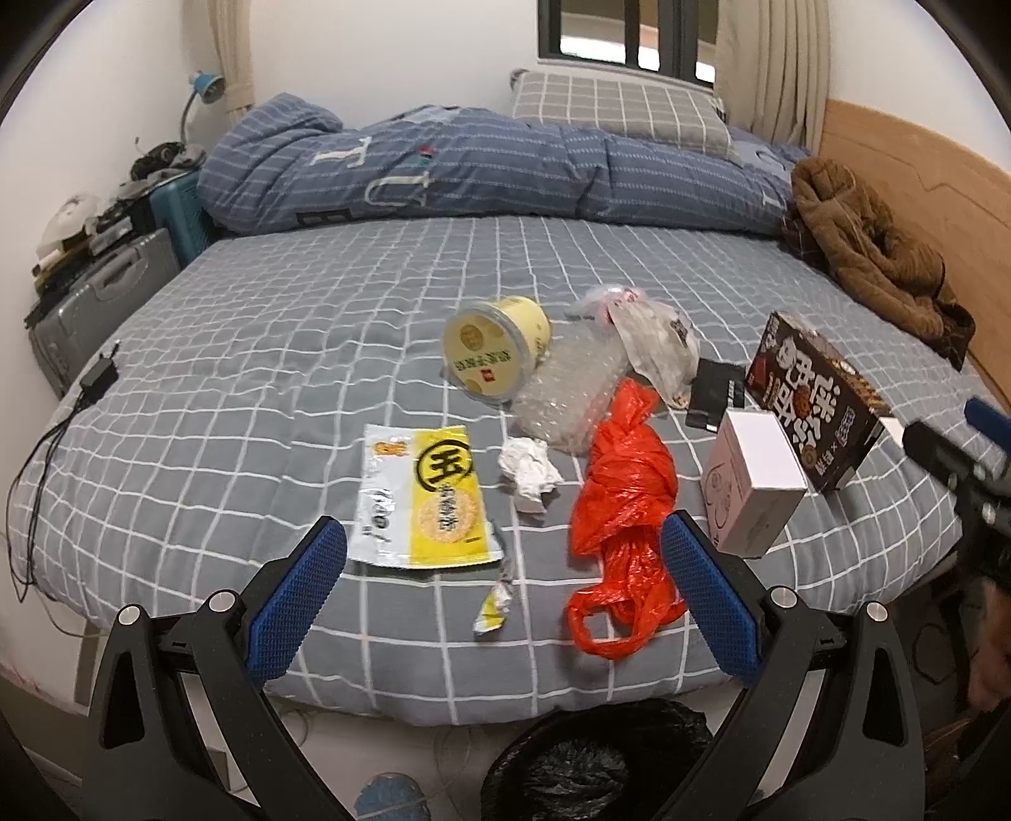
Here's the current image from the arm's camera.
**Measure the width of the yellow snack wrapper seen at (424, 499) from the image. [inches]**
Something like 3.2 inches.

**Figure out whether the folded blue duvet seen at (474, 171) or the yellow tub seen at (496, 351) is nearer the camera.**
Looks like the yellow tub.

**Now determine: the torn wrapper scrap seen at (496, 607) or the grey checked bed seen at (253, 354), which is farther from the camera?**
The grey checked bed is more distant.

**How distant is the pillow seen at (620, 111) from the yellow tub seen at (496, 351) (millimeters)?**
Best guess: 949 millimeters.

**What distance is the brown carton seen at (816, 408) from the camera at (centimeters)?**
The depth is 24.7 centimeters.

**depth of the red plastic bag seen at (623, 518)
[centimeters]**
Roughly 20.0 centimeters.

